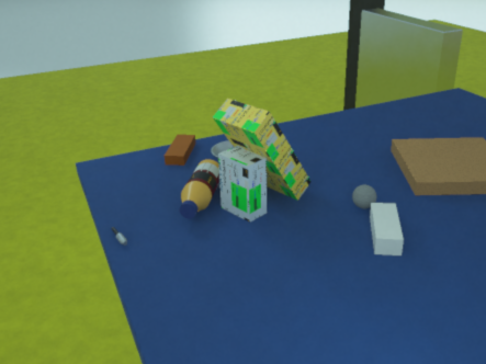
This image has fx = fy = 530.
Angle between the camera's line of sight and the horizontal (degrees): 28°
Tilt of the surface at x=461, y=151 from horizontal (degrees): 0°
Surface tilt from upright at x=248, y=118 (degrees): 57°
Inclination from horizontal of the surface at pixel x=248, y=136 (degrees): 58°
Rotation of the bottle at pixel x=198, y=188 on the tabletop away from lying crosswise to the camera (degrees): 78°
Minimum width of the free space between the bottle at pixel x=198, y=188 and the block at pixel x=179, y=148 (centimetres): 8.7 centimeters
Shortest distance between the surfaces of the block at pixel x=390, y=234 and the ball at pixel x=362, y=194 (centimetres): 1.4 centimeters
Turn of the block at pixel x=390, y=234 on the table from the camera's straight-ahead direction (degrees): 9°
